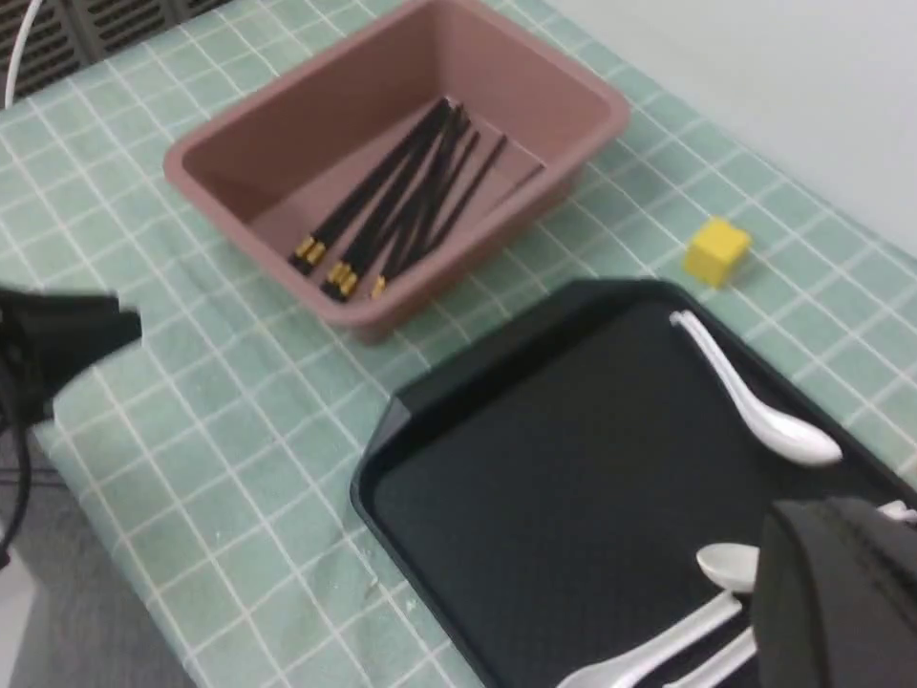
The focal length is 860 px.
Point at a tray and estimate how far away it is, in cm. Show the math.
Location: (564, 464)
Edge pixels: (621, 281), (696, 605)
Span in the image = sqrt((696 - 621)^2 + (605 - 281)^2) = 333 px
Real span ≈ 24.7 cm
Distance from the camera = focal length * real span / span in the image = 860 * 24.7 / 333 = 63.8 cm
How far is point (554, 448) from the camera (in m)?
0.609
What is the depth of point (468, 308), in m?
0.689
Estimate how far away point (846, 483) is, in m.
0.583
